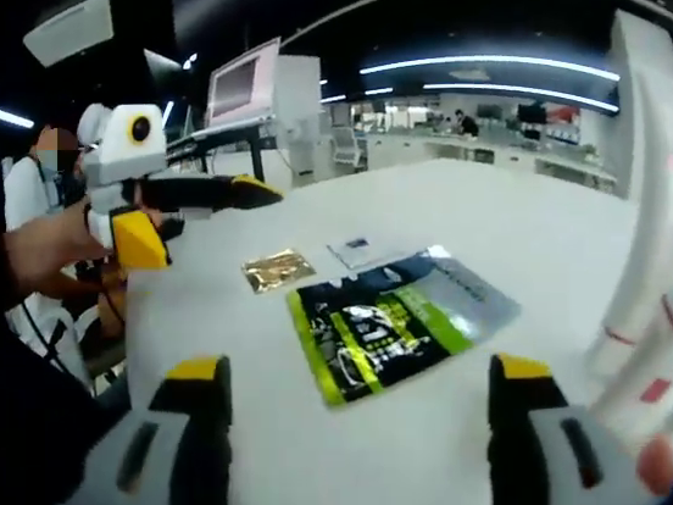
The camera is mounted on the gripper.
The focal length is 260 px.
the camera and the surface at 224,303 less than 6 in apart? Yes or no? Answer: No
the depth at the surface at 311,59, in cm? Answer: Estimated at 368.1 cm.
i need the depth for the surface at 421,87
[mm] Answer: About 3856 mm from the camera.
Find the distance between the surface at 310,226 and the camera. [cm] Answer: 36.3 cm from the camera.
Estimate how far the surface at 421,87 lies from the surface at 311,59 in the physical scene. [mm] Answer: Close to 2092 mm.
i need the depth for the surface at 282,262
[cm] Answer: That's 27.2 cm.
